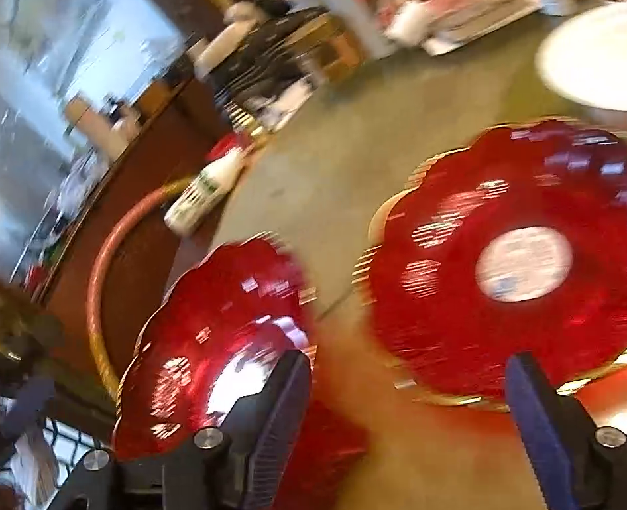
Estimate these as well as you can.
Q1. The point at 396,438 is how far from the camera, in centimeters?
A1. Around 21.1 cm

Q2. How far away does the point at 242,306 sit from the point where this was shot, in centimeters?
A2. Around 29.8 cm

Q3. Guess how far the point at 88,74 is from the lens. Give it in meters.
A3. Around 1.192 m

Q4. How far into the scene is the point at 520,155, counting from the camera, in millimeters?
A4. Around 197 mm

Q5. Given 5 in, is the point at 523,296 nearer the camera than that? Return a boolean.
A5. False

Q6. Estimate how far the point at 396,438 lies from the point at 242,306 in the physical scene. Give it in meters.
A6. Around 0.146 m

